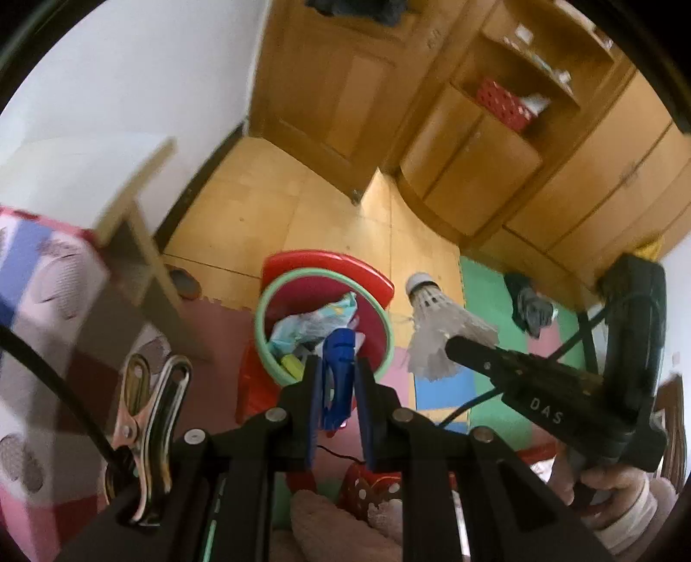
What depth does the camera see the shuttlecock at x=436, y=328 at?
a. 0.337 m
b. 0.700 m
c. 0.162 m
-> c
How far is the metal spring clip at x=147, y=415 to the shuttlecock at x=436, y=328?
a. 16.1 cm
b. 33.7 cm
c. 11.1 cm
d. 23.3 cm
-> a
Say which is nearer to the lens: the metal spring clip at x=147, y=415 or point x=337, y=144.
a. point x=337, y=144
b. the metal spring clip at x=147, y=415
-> b
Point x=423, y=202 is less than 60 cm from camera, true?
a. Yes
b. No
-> b
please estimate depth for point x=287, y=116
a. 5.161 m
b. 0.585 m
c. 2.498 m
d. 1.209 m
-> d
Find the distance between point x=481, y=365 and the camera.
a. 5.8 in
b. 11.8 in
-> a
